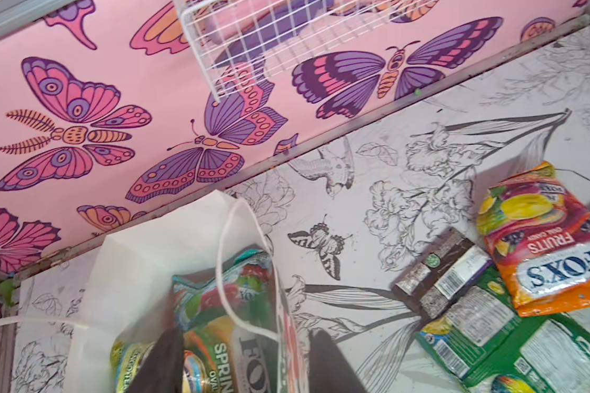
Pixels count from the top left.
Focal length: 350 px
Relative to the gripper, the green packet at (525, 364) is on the right.
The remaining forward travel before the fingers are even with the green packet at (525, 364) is 18 cm.
